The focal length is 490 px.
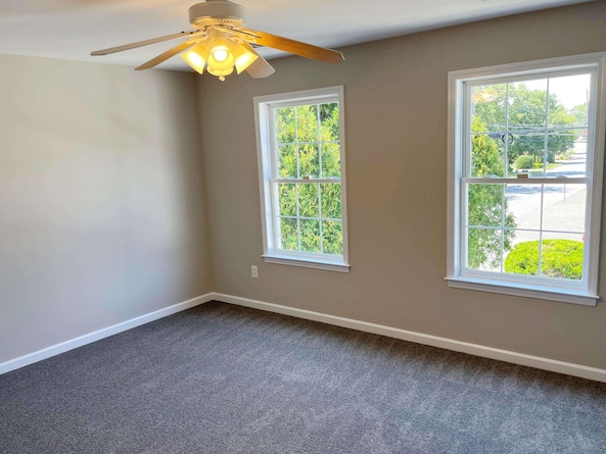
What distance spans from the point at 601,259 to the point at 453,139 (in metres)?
1.20

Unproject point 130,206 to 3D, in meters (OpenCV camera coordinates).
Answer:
(-1.53, -0.18, 4.35)

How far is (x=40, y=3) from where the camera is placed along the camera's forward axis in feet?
7.64

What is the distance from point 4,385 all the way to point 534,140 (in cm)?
397

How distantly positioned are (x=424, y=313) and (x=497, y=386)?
805mm

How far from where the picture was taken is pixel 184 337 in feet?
13.6

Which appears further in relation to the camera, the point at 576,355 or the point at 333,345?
the point at 333,345

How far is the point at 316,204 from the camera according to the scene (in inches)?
173

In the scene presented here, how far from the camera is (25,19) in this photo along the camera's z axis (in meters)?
2.61

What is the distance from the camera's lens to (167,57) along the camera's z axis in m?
2.35

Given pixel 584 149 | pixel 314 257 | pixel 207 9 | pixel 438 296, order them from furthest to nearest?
pixel 314 257
pixel 438 296
pixel 584 149
pixel 207 9

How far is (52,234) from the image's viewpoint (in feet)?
12.5

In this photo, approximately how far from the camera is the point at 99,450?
8.52ft

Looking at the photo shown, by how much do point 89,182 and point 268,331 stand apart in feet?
6.36

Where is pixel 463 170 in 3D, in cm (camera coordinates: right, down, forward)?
(114, -40, 353)

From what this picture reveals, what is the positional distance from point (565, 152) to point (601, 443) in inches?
67.3

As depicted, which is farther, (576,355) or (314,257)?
(314,257)

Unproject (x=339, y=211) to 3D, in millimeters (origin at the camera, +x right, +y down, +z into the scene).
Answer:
(315, -131, 4244)

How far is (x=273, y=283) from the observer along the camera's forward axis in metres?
4.67

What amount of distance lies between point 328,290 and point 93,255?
2.01 m

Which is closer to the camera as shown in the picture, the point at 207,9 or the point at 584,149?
the point at 207,9

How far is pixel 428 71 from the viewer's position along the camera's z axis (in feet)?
11.4

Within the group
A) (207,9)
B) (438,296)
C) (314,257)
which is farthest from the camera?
(314,257)
